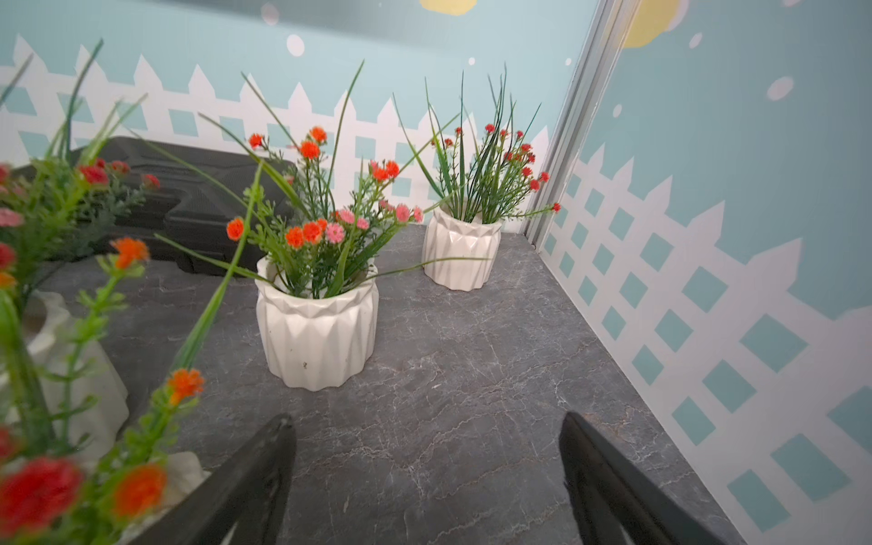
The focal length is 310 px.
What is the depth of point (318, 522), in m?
0.174
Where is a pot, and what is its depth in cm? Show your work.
Position in the image: (316, 334)
Edges: (261, 335), (374, 334)
Span in the image = sqrt((374 - 261)^2 + (335 - 334)^2) = 113 px
Physical span ≈ 8.1 cm
Distance = focal length * physical span / span in the image = 310 * 8.1 / 113 = 22.2 cm
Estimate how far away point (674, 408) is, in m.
0.303
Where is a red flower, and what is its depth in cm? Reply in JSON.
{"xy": [234, 225], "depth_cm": 15.6}
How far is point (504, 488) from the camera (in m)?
0.204
